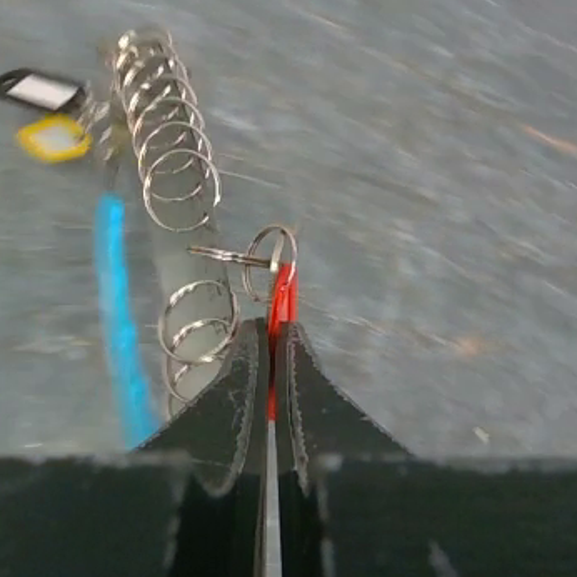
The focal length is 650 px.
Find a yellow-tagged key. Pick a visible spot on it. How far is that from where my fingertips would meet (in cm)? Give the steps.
Where the fingertips would meet: at (274, 333), depth ≈ 14.9 cm
Yellow-tagged key: at (54, 139), depth ≈ 32.9 cm
Forward = object depth - fingertip depth = 32.9 - 14.9 = 18.0 cm
Right of the fingertips ≈ -11.4 cm
Down from the fingertips ≈ -7.3 cm
Total distance = √(forward² + right² + down²) = √(18.0² + (-11.4)² + (-7.3)²) = 22.5 cm
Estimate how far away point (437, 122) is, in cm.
43.7
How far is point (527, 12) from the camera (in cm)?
49.0
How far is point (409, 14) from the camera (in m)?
0.441
